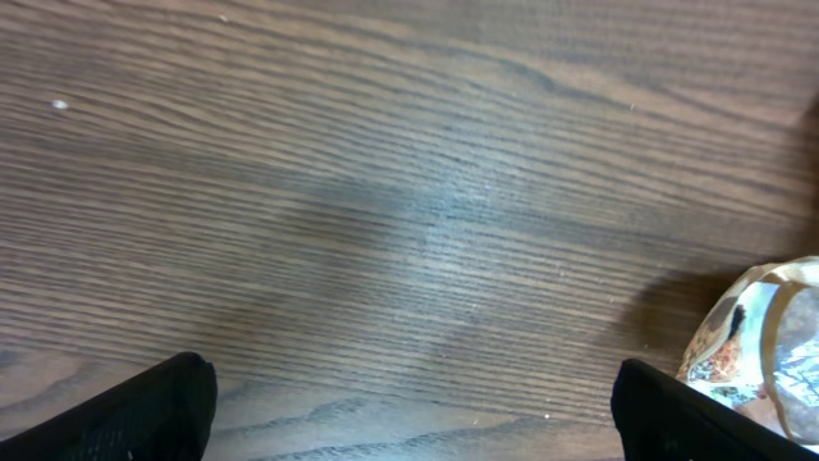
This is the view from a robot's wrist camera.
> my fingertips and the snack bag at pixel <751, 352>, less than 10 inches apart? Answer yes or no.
Yes.
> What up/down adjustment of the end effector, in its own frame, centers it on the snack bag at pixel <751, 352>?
Down: 1.3 inches.
